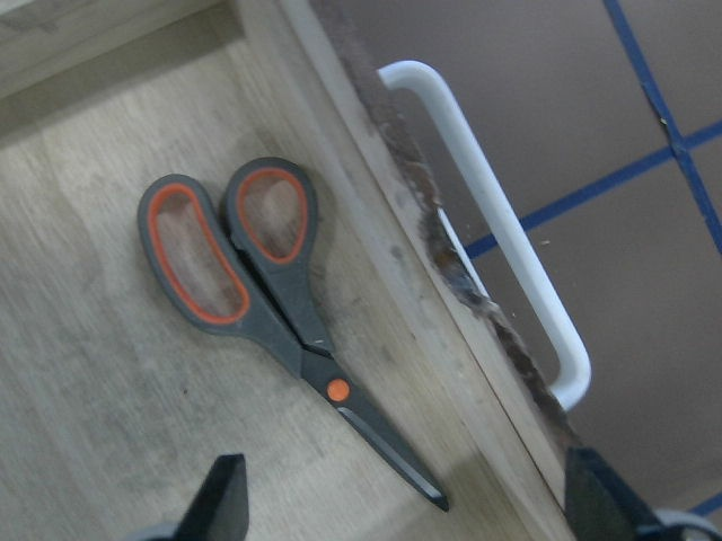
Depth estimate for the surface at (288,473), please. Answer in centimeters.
roughly 23.7 centimeters

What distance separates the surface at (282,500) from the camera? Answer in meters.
roughly 0.236 meters

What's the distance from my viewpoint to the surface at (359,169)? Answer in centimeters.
roughly 20.5 centimeters

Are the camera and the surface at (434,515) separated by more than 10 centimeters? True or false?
true

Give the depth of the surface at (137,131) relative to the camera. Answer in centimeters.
roughly 22.8 centimeters

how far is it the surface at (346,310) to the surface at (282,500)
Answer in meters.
roughly 0.091 meters

